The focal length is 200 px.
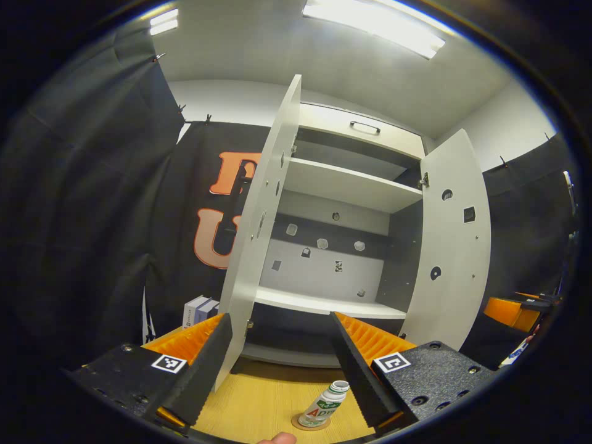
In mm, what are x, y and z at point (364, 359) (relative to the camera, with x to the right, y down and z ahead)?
(38, 82, 76)

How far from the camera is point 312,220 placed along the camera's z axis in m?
0.79

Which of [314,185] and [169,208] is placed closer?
[314,185]

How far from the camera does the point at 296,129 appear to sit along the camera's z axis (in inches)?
21.29

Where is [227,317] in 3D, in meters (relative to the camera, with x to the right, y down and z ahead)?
(-0.054, 0.088, 0.135)

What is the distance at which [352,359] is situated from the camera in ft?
0.27

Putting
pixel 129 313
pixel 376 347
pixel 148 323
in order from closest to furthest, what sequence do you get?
pixel 376 347 < pixel 129 313 < pixel 148 323

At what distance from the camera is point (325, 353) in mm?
528

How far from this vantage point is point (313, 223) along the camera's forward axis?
31.09 inches

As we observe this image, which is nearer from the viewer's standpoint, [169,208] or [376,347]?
[376,347]

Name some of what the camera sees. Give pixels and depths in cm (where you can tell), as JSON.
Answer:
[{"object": "small box", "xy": [201, 312]}, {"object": "little round coaster", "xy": [311, 425]}, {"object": "wooden worktop", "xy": [258, 401]}, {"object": "cabinet", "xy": [338, 246], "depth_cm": 77.9}]

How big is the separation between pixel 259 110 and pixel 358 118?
1.04 meters

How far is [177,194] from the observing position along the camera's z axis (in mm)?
906

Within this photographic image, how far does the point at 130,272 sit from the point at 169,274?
0.23 meters

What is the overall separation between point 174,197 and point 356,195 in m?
0.89

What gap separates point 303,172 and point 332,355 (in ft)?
2.32

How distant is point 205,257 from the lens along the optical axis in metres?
0.88

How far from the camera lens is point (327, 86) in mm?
1698
